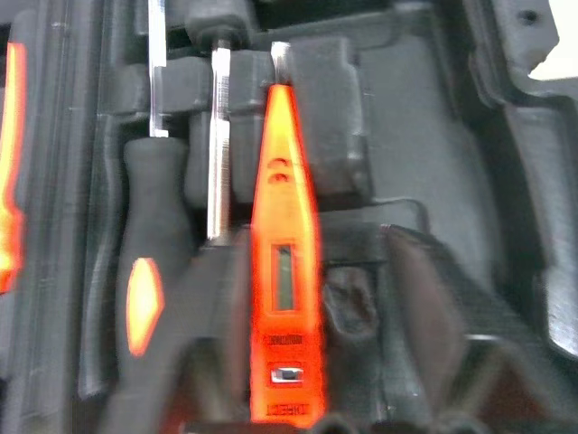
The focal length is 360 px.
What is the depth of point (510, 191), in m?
0.098
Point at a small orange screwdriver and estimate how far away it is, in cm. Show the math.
Pixel: (284, 263)
Edge pixels: (253, 255), (320, 255)
Size in the image = 320 - 253 = 67 px
True size ≈ 1.7 cm
Depth = focal length × true size / size in the image = 360 × 1.7 / 67 = 9.1 cm
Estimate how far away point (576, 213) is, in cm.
8.4
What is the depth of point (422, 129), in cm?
11.9
